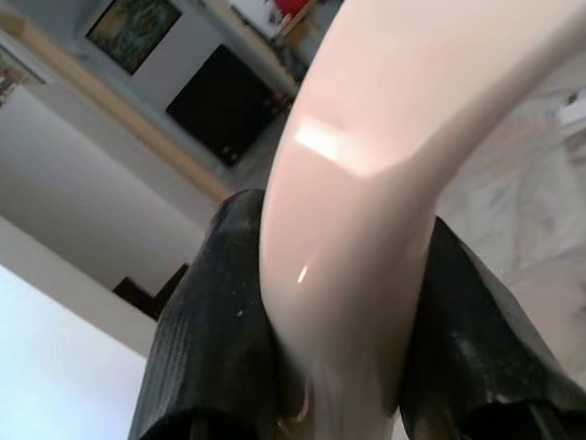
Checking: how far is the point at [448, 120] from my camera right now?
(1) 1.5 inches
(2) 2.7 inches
2

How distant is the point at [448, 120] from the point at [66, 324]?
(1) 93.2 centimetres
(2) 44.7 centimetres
1

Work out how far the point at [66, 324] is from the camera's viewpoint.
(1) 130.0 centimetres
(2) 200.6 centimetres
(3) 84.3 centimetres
3

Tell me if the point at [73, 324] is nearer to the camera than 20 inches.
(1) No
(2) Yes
1

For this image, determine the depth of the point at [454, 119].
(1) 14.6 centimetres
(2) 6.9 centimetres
2

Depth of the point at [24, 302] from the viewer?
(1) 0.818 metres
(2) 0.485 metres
1

